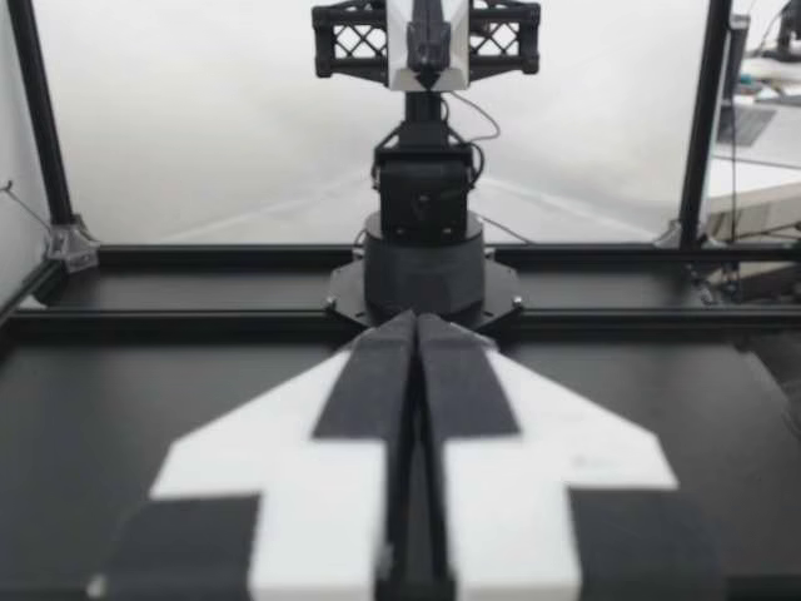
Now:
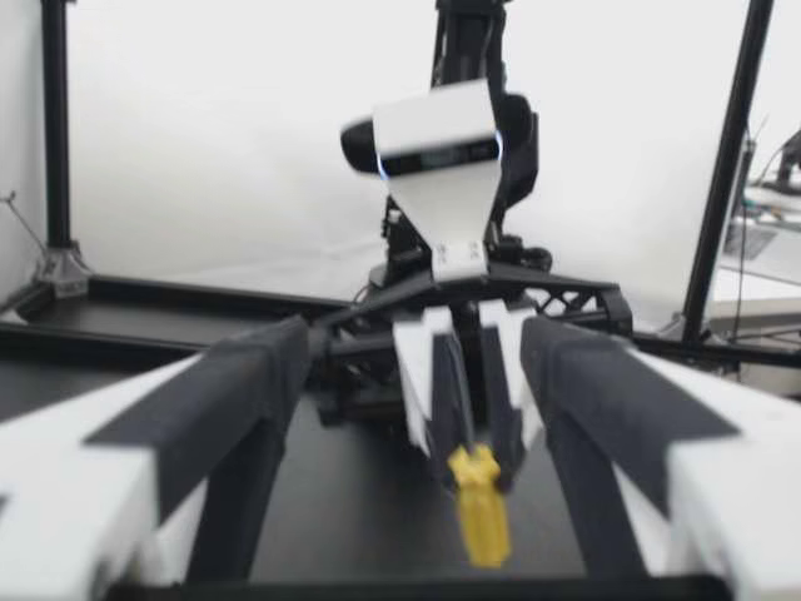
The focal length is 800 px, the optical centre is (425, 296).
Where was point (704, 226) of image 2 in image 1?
[694, 131]
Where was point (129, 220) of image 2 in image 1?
[126, 187]
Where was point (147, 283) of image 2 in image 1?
[153, 248]
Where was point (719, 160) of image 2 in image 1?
[704, 64]
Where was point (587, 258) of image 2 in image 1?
[581, 173]
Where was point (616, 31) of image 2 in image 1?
out of view
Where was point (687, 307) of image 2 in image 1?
[682, 213]
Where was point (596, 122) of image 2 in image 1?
[577, 35]
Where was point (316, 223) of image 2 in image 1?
[309, 165]
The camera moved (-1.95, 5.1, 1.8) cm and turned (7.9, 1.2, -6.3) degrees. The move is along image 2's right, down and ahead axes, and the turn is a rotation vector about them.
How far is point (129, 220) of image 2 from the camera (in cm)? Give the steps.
Same point in image 1: (126, 187)
Lens distortion: small
Corrected for the turn = (126, 187) rotated by (-7.9, -1.2, 6.3) degrees = (118, 264)
Disparity in y = 264 - 220 = 44 px
Pixels from centre = 264 - 296 = -32 px
Depth = (focal length * move down - pixels from centre * move ahead) / disparity = (800 * 5.1 - (-32) * 1.8) / 44 = (4080 - (-57.6)) / 44 = 4137.6 / 44 = 94.0 cm
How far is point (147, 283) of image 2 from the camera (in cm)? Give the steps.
Same point in image 1: (153, 248)
Lens distortion: small
Corrected for the turn = (153, 248) rotated by (-7.9, -1.2, 6.3) degrees = (135, 328)
Disparity in y = 328 - 283 = 45 px
Pixels from centre = 328 - 296 = 32 px
Depth = (focal length * move down - pixels from centre * move ahead) / disparity = (800 * 5.1 - 32 * 1.8) / 45 = (4080 - 57.6) / 45 = 4022.4 / 45 = 89.4 cm
